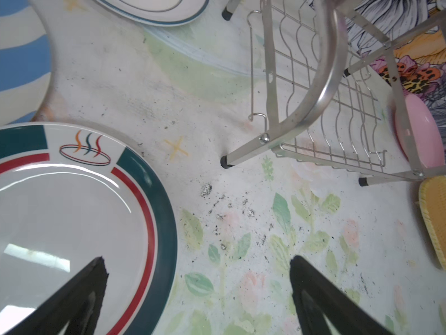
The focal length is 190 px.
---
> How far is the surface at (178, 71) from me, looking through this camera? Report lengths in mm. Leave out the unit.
234
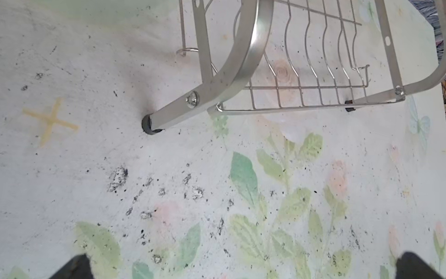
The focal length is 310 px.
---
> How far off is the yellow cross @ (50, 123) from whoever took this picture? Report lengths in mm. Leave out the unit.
219
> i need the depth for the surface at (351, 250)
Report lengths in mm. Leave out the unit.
406
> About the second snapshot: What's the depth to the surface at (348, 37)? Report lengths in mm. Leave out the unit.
471
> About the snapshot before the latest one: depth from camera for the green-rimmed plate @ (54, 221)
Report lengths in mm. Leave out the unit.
146
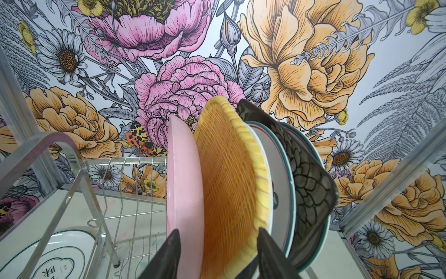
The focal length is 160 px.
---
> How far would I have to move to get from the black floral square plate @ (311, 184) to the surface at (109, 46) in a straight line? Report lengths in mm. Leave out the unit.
495
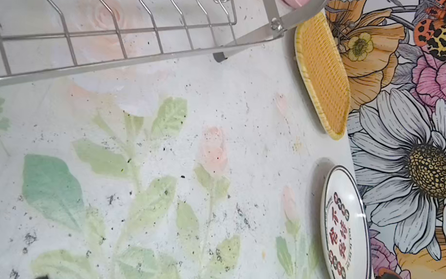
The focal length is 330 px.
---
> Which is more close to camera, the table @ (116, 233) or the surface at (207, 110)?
table @ (116, 233)
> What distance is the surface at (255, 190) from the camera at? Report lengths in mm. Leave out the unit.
381
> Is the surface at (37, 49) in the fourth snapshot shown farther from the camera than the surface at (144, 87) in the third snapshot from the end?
no
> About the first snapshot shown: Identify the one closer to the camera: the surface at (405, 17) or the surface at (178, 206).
surface at (178, 206)
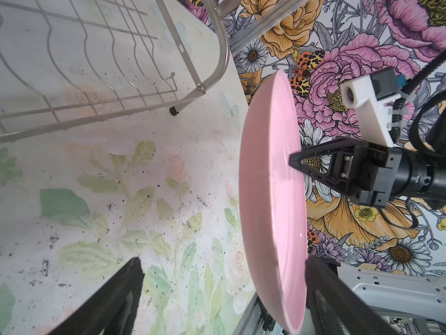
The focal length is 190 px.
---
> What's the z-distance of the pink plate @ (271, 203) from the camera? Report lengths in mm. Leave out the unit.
108
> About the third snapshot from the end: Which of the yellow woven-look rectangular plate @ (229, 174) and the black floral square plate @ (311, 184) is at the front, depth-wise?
black floral square plate
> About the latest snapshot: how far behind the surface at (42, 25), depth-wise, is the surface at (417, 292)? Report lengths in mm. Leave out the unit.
133
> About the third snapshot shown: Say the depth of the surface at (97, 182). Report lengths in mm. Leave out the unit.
616
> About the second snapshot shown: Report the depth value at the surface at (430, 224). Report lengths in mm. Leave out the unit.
561
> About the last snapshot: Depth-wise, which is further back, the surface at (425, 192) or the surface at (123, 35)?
surface at (123, 35)
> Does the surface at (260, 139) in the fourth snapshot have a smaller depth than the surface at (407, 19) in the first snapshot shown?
yes
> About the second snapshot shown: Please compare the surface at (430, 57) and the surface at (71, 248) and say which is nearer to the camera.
surface at (71, 248)
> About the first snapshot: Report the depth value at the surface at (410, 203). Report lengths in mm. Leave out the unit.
490
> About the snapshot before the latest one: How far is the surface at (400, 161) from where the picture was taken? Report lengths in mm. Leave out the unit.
711
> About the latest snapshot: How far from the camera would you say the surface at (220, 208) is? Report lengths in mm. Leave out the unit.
394
